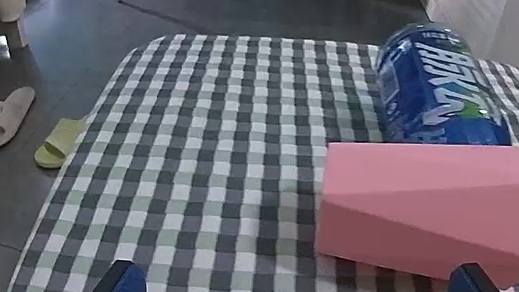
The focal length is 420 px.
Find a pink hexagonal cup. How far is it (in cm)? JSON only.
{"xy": [431, 214], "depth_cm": 15.7}
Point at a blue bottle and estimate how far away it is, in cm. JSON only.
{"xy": [434, 96], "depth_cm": 19.7}
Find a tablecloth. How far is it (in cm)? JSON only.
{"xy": [244, 163], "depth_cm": 23.6}
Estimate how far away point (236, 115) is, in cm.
26.9
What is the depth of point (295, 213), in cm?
21.2
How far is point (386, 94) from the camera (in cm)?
24.4
